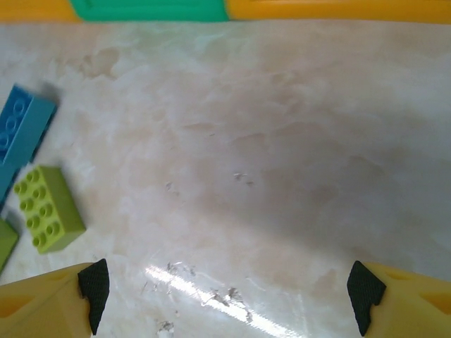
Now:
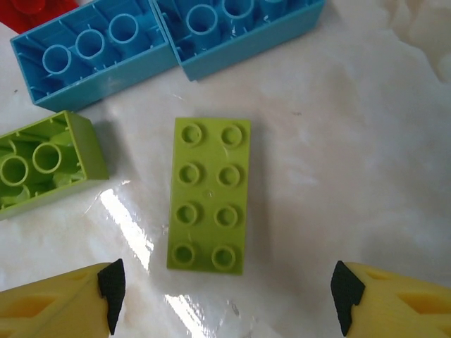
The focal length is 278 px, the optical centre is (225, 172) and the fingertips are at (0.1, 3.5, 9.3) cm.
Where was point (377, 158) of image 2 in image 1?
[111, 133]
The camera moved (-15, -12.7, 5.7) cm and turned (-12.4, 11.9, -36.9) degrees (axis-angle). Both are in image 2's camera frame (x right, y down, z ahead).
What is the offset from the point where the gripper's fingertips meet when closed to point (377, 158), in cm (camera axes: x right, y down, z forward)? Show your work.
Match in image 1: (111, 133)
Lens distortion: small
Corrected for the turn = (111, 133) rotated by (12.4, -11.9, 36.9) degrees = (105, -30)
Disparity in x = 105 - 377 = -272 px
Pixels from centre = 105 - 225 = -120 px
Depth = (focal length * move right - pixels from centre * move ahead) / disparity = (278 * (-15) - (-120) * 5.7) / (-272) = (-4170 - (-684)) / (-272) = -3486 / (-272) = 12.8 cm
Right of the camera = (x - centre x) * depth / focal length = (377 - 225) * 12.8 / 278 = 7.0 cm
Down from the camera = (y - centre y) * depth / focal length = (158 - 172) * 12.8 / 278 = -0.6 cm
Offset = (right, down, depth) - fingertips = (7.0, -0.6, 12.8) - (0.1, 3.5, 9.3) = (6.9, -4.1, 3.5) cm
Would the fingertips close on that exact spot? no
